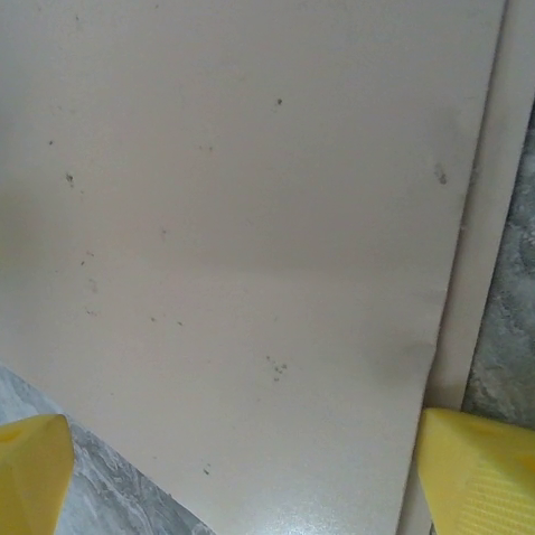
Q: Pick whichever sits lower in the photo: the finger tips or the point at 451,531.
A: The point at 451,531.
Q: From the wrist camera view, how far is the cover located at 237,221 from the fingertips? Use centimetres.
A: About 5.1cm.
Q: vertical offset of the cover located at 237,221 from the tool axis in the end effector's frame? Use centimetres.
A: Up 3.4cm.
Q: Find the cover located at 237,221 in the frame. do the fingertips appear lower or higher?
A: Lower.
